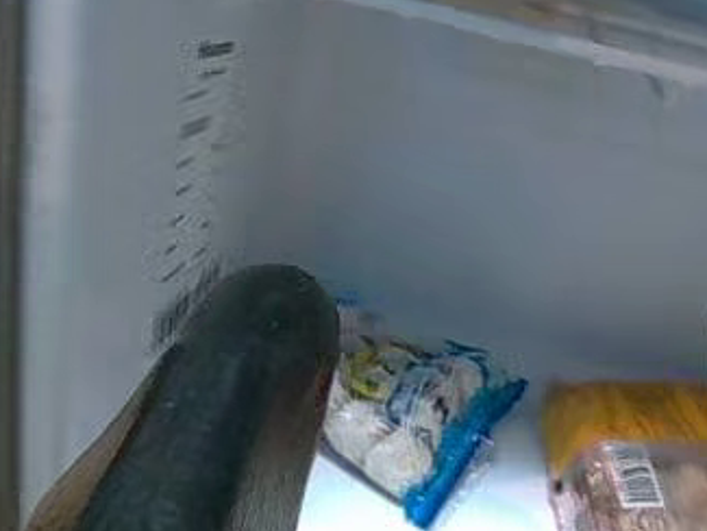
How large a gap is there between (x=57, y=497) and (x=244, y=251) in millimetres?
310

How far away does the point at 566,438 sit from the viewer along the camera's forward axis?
1.288 feet

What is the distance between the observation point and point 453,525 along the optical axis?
13.99 inches

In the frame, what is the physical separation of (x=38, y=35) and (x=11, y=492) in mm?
137

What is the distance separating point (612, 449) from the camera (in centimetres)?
36.9

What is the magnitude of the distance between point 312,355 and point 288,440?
0.010m

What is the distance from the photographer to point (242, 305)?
3.36 inches

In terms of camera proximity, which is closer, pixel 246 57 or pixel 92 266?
pixel 92 266

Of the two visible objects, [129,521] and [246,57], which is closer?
[129,521]

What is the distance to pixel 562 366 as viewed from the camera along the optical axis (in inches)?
17.67

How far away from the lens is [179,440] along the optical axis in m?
0.066

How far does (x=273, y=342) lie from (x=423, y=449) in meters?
0.295

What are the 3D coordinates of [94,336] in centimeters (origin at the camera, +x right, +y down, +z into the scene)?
(-7.5, 2.1, 26.7)

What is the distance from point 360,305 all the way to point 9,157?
251 mm

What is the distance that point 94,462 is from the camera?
6.8 centimetres

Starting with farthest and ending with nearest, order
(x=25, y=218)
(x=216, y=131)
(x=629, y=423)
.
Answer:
(x=629, y=423) > (x=216, y=131) > (x=25, y=218)

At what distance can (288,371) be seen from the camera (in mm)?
80

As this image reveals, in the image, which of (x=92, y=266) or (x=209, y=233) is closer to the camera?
(x=92, y=266)

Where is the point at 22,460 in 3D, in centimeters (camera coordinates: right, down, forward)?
(-9.5, 5.6, 26.8)

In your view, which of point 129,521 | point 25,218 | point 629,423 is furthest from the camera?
point 629,423

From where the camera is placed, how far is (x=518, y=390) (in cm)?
41.6

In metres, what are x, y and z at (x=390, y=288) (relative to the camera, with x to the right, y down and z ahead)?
(0.020, 0.012, 0.459)

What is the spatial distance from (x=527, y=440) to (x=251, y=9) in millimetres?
225
